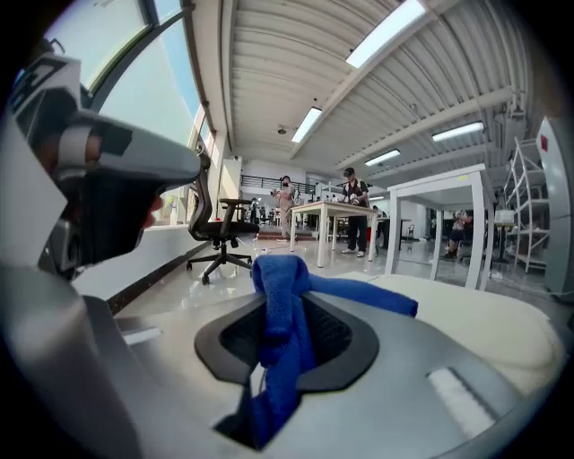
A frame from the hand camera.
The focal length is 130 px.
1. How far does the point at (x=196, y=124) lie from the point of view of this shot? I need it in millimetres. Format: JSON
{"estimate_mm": 1645}
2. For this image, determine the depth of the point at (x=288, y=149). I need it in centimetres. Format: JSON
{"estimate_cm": 397.5}
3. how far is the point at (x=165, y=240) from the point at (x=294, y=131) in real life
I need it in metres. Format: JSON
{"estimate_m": 3.521}
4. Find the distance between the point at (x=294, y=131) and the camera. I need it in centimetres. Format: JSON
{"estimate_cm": 304.1}
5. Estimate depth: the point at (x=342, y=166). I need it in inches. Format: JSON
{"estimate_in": 172.3}
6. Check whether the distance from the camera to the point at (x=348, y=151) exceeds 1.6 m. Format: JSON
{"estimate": true}
